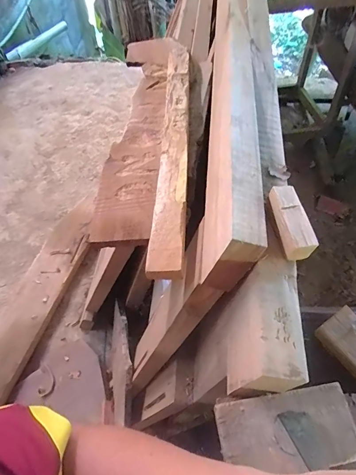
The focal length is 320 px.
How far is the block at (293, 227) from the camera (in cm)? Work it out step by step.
Edge pixels: (280, 186), (305, 259)
Real size ~ 7.3 cm
Size in the image = sqrt((305 - 280)**2 + (259 - 186)**2) = 77 px
Depth = focal length * real size / size in the image = 320 * 7.3 / 77 = 30.3 cm
